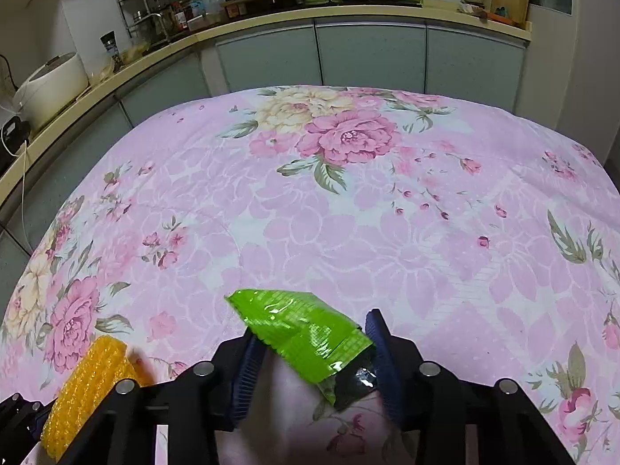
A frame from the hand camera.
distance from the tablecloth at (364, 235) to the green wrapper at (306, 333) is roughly 7.4 cm
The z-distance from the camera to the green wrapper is 9.6 cm.
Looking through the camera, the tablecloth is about 15.1 cm away.
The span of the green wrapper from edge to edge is 2.7 cm.
